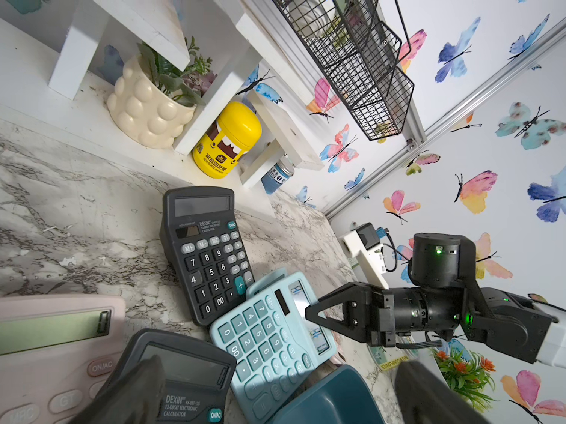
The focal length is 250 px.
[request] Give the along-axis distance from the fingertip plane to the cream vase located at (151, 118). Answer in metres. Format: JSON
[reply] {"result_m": 0.305}
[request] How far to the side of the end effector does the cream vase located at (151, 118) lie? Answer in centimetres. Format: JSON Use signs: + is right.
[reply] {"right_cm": -17.1}
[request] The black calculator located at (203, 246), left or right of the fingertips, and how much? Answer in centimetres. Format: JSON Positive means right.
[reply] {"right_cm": -8.9}
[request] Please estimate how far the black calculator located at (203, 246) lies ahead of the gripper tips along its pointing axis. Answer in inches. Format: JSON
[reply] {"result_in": 7.8}
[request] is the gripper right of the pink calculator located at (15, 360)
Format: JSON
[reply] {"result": true}
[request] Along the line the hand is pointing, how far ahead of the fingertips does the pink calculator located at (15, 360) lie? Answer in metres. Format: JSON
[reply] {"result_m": 0.042}
